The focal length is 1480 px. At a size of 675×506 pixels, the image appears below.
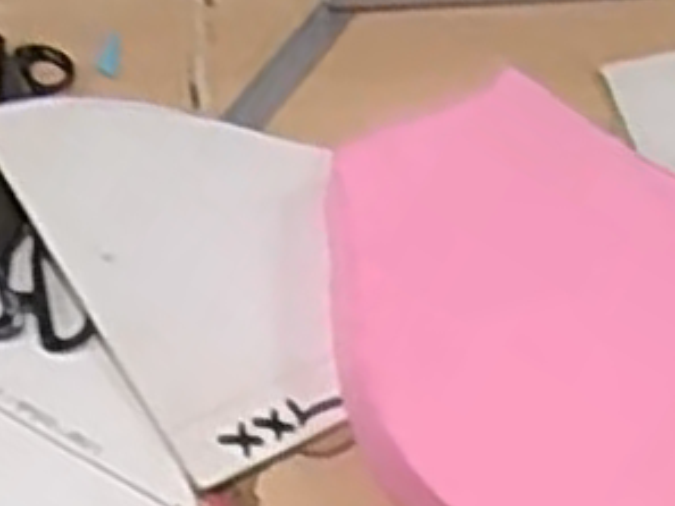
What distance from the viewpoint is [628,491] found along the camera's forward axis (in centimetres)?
78.9

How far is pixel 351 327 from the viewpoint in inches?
33.56

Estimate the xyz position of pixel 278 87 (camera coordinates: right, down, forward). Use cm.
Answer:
(-4.1, -11.5, 102.1)

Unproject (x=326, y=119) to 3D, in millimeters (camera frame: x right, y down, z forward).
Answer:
(-8, -89, 987)

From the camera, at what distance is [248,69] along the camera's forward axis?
1.039 meters

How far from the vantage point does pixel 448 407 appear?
0.801m

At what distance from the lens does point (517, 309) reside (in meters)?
0.854

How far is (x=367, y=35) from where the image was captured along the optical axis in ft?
3.469

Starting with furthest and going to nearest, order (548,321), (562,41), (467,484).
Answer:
(562,41), (548,321), (467,484)

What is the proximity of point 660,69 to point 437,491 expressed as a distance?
439mm

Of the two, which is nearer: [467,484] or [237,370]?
[467,484]

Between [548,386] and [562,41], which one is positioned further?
[562,41]

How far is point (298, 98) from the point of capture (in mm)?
1009

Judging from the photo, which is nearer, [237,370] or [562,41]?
[237,370]

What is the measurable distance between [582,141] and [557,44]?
0.107m

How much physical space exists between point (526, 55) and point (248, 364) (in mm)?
316

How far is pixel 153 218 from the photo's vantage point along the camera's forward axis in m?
0.910

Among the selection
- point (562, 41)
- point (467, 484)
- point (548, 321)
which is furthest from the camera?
point (562, 41)

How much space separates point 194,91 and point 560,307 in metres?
0.313

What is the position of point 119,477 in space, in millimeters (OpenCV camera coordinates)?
(-120, 123, 818)

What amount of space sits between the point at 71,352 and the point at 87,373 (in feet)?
0.055

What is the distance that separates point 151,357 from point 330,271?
11.8 cm

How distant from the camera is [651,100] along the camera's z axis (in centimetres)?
105.2
